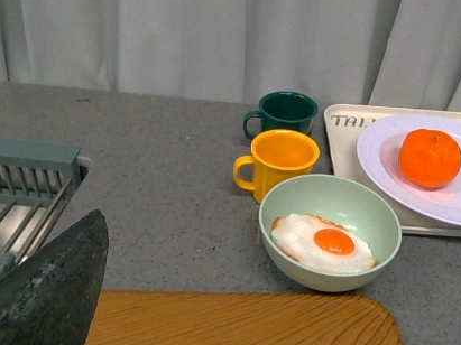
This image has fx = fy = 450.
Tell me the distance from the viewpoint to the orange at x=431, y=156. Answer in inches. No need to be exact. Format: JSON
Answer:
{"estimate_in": 21}
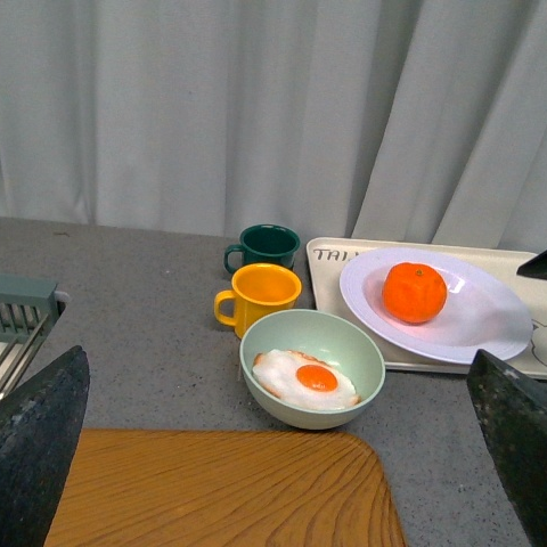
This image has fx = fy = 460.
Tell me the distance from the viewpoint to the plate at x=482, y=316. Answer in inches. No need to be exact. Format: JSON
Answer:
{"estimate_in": 23}
